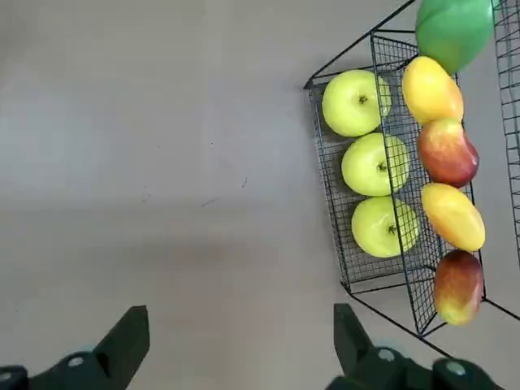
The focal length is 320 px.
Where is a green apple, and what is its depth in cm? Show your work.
Position in the image: (366, 170)
Edges: (341, 164), (409, 164)
Size in the image = 409 - 341 = 68 px
Real size ≈ 10.7 cm
Depth = focal length × real size / size in the image = 320 × 10.7 / 68 = 50.4 cm
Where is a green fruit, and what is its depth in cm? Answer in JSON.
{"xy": [453, 28], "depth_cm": 33.2}
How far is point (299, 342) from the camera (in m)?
0.634
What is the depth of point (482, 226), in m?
0.406
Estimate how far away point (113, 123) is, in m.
0.595
